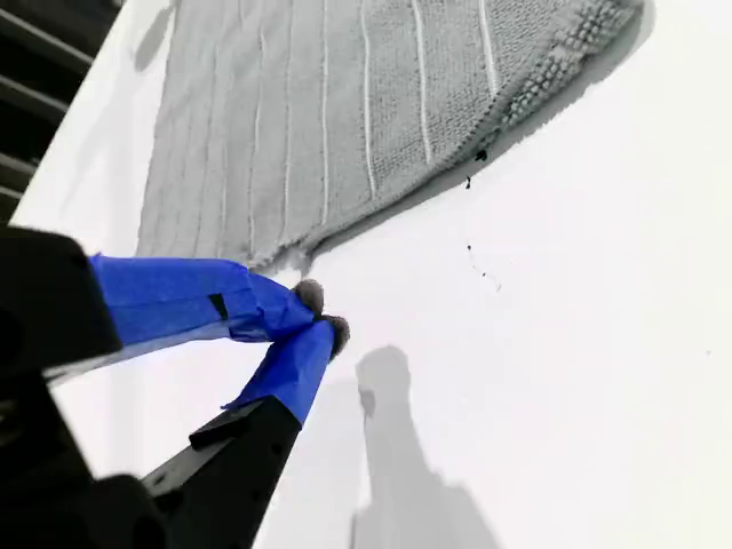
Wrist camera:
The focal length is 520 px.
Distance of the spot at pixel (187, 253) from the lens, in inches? 10.9 in.
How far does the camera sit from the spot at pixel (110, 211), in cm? 42.1 cm.
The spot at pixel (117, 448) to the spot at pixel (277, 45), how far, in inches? 8.9 in.
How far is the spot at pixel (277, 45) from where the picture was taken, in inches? 10.9 in.
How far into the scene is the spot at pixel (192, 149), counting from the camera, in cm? 32.3 cm.
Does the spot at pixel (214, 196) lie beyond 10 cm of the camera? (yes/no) Yes.
